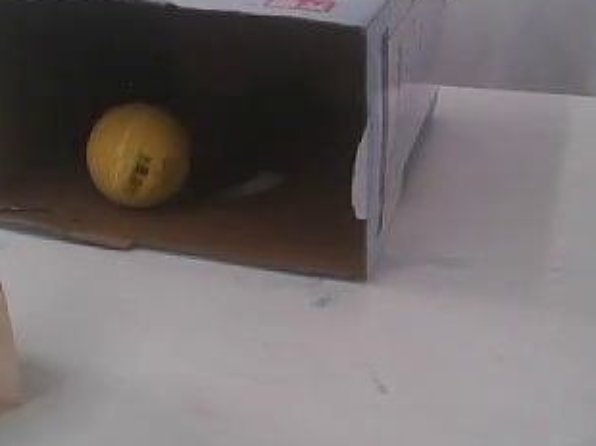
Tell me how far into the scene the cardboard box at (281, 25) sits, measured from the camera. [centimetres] ~42.4 cm
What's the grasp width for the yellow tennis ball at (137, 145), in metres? ~0.058 m
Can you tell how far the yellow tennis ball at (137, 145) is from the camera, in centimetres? ~52.8 cm
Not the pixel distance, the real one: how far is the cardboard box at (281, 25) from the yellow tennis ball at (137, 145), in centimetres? ~13.2 cm
